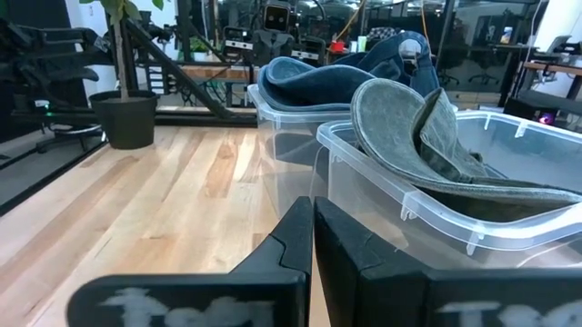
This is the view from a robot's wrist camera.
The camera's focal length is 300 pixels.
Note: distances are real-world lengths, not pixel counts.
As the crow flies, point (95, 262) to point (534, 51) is 465.0 cm.
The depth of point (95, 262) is 30.8 cm.
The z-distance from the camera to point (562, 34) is 326.9 cm.
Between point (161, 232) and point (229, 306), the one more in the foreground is point (229, 306).
